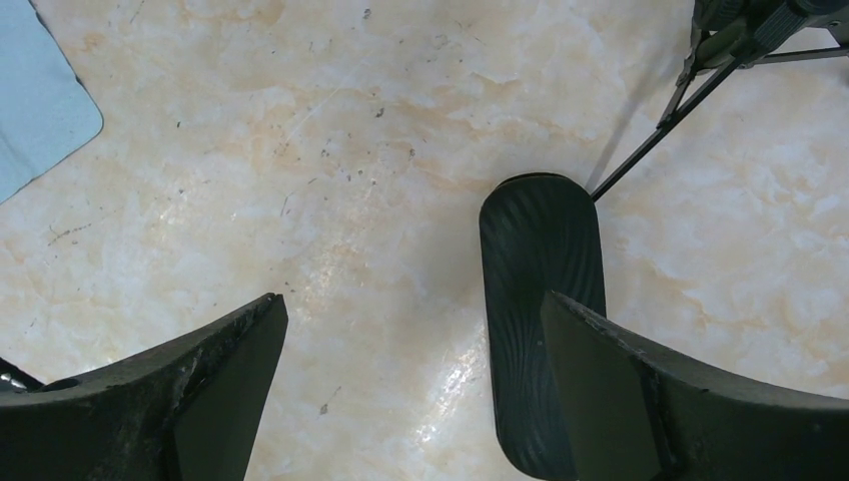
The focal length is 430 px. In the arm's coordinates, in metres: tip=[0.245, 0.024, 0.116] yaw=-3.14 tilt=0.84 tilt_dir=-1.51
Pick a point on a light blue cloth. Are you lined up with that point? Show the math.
Light blue cloth: at (51, 120)
Going straight down, the gripper lands at: (427, 273)
Error right in the picture: about -0.234 m
Error up in the picture: about 0.091 m
Picture right, in the arm's axes = (cos(yaw), sin(yaw)) = (cos(-3.14), sin(-3.14)) = (-1.000, -0.002)
Picture up, in the arm's axes = (-sin(yaw), cos(yaw)) = (0.002, -1.000)
Move = error right * picture right + error up * picture up = -0.234 * (-1.000, -0.002) + 0.091 * (0.002, -1.000) = (0.234, -0.091) m
Target = tip + move = (0.245, 0.024) + (0.234, -0.091) = (0.479, -0.067) m
Length of the move = sqrt(0.234^2 + (-0.091)^2) = 0.251 m
Lined up (within 0.02 m)? 0.251 >= 0.02, so no
